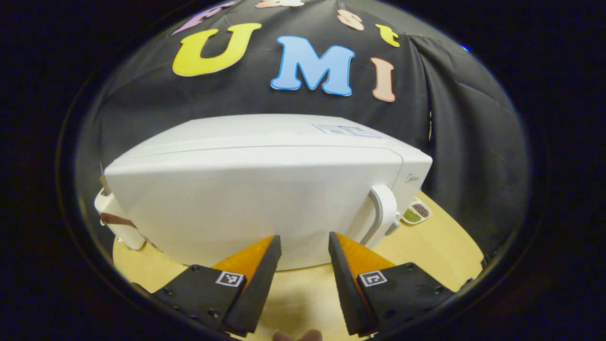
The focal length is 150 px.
<question>Who's farther from the camera here, the microwave oven at pixel (265, 189) or point (275, 74)?</question>
<answer>point (275, 74)</answer>
<question>distance from camera to point (296, 73)? Measure in cm.</question>
<answer>48 cm</answer>
<question>Is point (394, 73) nearer to the point the photo was taken from than point (223, 93)? Yes or no?</question>
<answer>no</answer>
<question>Distance of point (250, 167) from the lens? Measure in cm.</question>
<answer>10 cm</answer>
